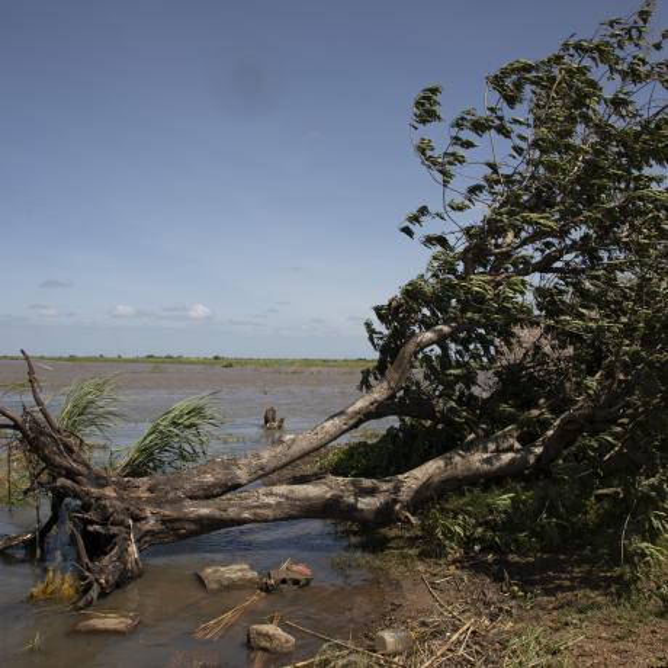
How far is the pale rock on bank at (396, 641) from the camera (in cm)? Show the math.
Endpoints: (374, 641), (412, 641)
True span ≈ 32.6 cm
Apparent span = 412 - 374 = 38 px
Focal length ≈ 680 px
Distance = focal length × true span / apparent span = 680 × 32.6 / 38 = 583.4 cm
